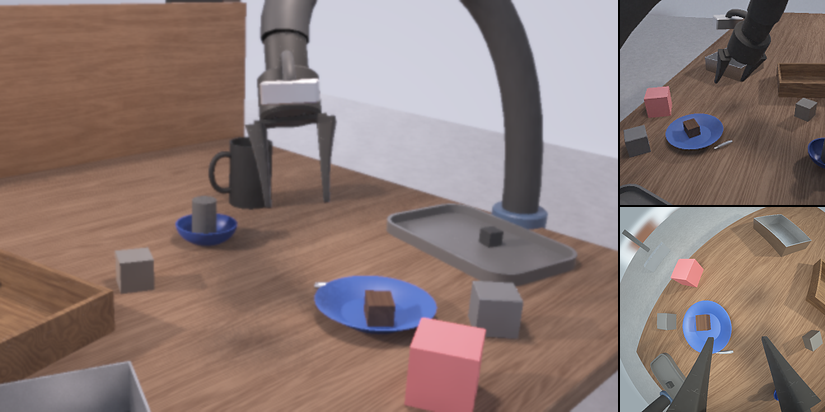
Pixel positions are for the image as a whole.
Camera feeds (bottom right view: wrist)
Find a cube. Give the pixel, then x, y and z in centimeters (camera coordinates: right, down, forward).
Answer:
(687, 272), at (-9.3, -9.5, 22.8)

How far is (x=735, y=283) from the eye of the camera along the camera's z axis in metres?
0.260

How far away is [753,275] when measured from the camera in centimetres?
24.9

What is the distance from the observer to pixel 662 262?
1565mm

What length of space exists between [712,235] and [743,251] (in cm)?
156.9

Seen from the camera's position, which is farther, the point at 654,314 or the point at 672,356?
the point at 654,314

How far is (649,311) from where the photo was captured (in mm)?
1493

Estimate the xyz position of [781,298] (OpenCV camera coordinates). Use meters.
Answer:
(0.159, -0.031, 0.224)

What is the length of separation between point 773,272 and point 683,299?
0.291 metres

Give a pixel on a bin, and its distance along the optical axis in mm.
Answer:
[783,232], 236 mm

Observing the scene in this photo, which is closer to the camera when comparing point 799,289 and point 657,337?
point 799,289

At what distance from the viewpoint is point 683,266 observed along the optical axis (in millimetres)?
236

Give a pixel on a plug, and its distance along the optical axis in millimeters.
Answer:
(725, 351), 237 millimeters

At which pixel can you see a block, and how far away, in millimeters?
(702,322), 237 millimeters

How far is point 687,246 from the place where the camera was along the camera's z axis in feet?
4.751

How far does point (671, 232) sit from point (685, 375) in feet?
9.612

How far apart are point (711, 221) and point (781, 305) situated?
2.243 m

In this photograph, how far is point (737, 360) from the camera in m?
0.235

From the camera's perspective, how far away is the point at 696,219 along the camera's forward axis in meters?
1.579

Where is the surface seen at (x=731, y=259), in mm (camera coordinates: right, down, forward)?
(25, -156, 271)

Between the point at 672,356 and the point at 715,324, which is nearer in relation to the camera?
the point at 715,324

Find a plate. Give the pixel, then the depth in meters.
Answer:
(716, 326), 0.255 meters
